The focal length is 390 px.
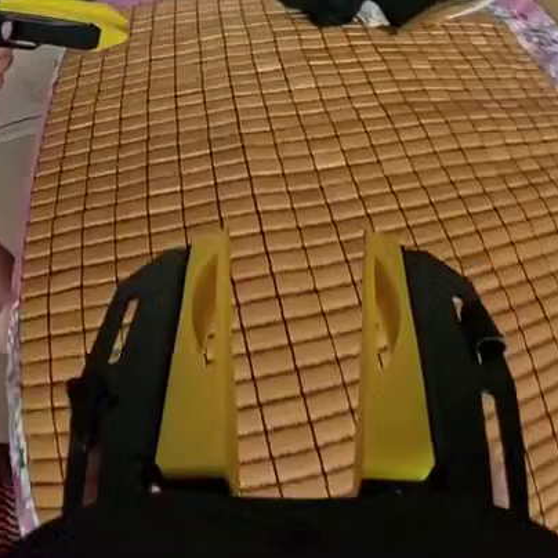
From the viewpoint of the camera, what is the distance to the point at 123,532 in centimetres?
4.9

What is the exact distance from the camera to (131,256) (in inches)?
14.29

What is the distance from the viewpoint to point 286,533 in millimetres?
49

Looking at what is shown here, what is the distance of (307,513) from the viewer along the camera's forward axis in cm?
5.2

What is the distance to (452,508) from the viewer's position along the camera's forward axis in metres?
0.050

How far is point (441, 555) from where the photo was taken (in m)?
0.044

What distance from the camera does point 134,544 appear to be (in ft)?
0.156

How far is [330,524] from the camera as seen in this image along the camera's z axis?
5.0 cm

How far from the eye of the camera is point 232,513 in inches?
2.05
